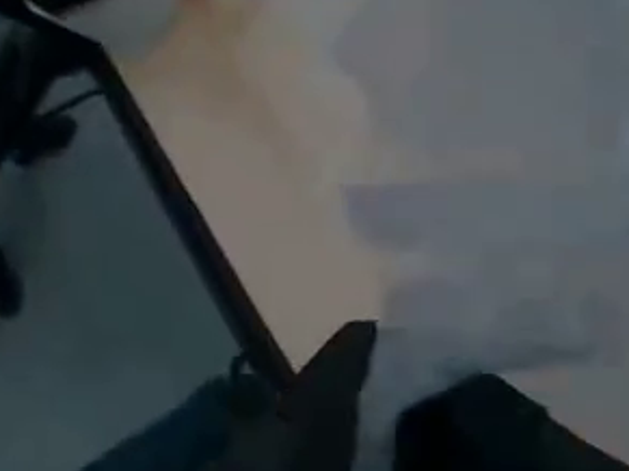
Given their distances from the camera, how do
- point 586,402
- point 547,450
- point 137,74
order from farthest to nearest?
point 137,74 > point 586,402 > point 547,450

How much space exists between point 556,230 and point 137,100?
1.133ft

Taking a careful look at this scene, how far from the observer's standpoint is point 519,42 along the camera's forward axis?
0.311 m

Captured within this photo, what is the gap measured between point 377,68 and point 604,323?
17.6 centimetres

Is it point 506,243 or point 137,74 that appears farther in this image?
point 137,74

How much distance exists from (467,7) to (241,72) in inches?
6.37

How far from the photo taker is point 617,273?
10.31 inches

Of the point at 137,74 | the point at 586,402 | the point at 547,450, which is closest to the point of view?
the point at 547,450

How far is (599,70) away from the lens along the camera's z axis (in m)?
0.284

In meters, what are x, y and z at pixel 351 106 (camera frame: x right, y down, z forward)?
(0.019, -0.068, 0.372)

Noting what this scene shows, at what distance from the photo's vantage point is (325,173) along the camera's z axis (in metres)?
0.375

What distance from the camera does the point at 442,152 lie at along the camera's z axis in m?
0.327

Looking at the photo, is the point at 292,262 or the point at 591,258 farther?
the point at 292,262

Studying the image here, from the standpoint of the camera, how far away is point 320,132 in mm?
383

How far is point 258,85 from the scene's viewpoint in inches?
16.84

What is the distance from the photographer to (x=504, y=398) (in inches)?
3.04

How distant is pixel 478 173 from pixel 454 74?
5.4 cm

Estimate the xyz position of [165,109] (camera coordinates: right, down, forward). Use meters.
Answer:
(-0.105, -0.090, 0.494)

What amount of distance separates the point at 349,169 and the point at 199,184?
12.4cm

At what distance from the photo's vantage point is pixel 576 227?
27.6 cm

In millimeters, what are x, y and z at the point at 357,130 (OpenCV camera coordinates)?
(23, -55, 366)

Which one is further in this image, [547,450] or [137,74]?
[137,74]

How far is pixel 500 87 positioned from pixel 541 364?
0.123 metres
